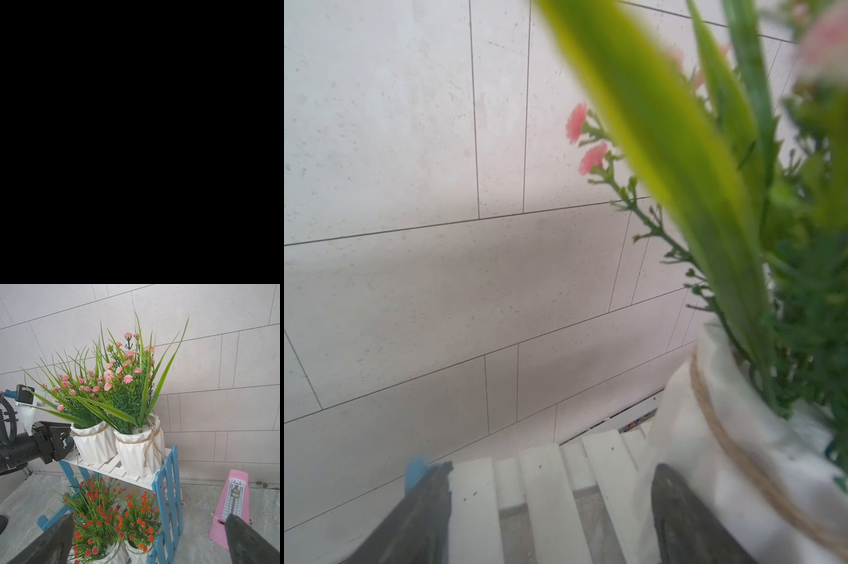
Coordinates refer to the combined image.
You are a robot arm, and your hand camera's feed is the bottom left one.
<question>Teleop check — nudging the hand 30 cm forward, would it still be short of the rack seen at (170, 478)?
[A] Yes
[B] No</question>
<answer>[B]</answer>
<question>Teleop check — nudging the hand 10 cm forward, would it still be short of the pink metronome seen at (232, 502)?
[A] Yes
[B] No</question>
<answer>[A]</answer>
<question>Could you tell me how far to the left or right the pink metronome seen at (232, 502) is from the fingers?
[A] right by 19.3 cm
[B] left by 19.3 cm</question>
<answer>[A]</answer>
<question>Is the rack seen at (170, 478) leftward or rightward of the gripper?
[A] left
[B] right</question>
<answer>[B]</answer>
